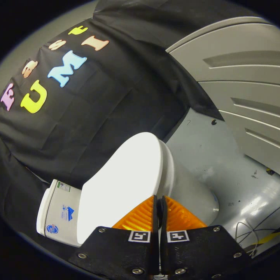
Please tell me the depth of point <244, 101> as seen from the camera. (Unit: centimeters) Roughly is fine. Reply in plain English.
The estimated depth of point <244, 101> from the camera is 19 cm.
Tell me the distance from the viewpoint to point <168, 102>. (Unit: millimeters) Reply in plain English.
The range from the camera to point <168, 102> is 1102 mm.
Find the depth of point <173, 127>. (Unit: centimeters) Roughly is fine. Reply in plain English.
Point <173, 127> is at a depth of 116 cm.
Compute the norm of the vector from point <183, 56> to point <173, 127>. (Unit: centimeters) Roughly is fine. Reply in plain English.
The Euclidean distance from point <183, 56> to point <173, 127> measures 97 cm.
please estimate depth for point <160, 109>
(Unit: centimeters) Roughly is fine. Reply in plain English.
Point <160, 109> has a depth from the camera of 110 cm.
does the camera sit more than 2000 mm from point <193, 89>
No.
